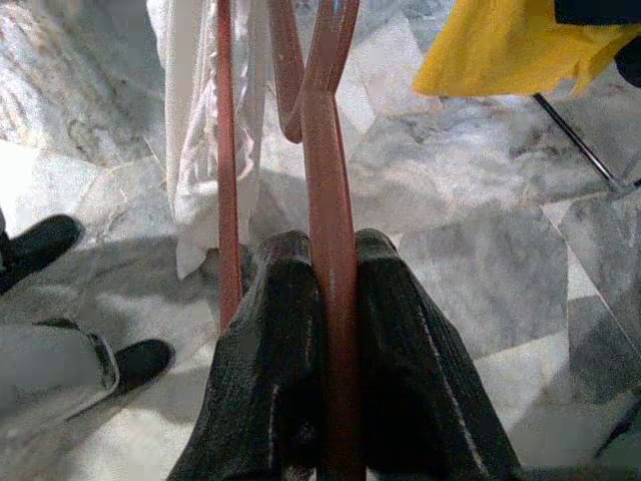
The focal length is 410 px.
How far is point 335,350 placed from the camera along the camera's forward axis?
0.067 m

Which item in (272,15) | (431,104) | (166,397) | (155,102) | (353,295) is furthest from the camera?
(431,104)

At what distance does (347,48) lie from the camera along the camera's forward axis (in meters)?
0.095

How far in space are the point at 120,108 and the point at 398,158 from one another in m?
0.608

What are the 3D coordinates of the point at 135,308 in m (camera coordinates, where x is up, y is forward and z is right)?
(-0.125, 0.705, -0.328)

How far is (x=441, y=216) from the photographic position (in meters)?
0.938

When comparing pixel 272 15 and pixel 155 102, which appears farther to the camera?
pixel 155 102

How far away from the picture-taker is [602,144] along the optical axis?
115.4 centimetres

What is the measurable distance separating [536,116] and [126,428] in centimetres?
121.3

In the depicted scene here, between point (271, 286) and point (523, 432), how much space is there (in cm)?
97.5

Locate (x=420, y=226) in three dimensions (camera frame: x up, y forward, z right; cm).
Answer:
(2.2, 91.5, 22.0)

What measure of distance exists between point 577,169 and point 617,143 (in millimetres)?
199

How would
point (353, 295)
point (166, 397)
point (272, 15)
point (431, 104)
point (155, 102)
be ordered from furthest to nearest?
point (431, 104)
point (155, 102)
point (166, 397)
point (272, 15)
point (353, 295)

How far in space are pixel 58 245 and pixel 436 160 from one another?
811 millimetres

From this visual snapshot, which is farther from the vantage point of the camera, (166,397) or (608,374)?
(608,374)

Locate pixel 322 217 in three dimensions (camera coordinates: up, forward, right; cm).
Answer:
(0.4, 7.9, 0.0)

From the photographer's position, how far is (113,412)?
655mm

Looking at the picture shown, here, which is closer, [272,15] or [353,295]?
[353,295]

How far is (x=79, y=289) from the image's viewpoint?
693 millimetres

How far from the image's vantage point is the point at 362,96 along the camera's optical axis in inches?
38.71

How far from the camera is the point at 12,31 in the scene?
806 mm

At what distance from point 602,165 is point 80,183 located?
4.174 ft

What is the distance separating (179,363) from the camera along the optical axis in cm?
69.7
